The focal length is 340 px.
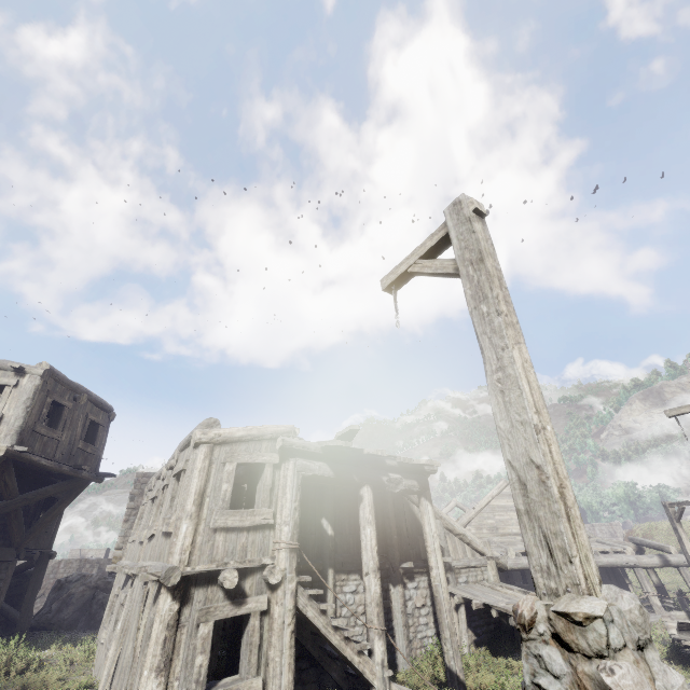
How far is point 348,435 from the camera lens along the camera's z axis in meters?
8.79

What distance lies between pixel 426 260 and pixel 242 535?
679 cm

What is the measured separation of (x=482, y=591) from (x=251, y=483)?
8692 mm

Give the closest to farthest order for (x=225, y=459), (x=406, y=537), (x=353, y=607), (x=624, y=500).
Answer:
1. (x=225, y=459)
2. (x=353, y=607)
3. (x=406, y=537)
4. (x=624, y=500)

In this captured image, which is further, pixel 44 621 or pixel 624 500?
pixel 624 500

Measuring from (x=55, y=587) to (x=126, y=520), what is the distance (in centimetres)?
614

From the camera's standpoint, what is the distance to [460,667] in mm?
8375

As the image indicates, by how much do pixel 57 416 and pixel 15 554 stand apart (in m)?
5.74

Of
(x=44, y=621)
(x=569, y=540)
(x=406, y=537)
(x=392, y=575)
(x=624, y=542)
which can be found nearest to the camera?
(x=569, y=540)

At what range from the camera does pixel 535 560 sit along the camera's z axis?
2.17 metres

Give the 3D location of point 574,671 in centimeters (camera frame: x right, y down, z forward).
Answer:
(119, 169, 179)

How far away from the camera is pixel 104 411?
1542 cm

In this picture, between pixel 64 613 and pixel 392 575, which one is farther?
pixel 64 613

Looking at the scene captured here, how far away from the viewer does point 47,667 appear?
33.8 feet

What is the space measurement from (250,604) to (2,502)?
1081cm

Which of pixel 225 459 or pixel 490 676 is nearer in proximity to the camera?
pixel 225 459

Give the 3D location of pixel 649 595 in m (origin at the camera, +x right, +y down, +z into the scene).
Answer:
(14.41, 11.86, 16.33)

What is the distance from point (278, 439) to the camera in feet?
27.9

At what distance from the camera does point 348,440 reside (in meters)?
9.04

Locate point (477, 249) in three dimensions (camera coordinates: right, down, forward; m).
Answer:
(1.28, -0.92, 3.34)

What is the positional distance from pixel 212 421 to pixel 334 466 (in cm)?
328

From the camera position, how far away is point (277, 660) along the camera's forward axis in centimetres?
647

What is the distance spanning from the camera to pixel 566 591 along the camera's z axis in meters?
1.99
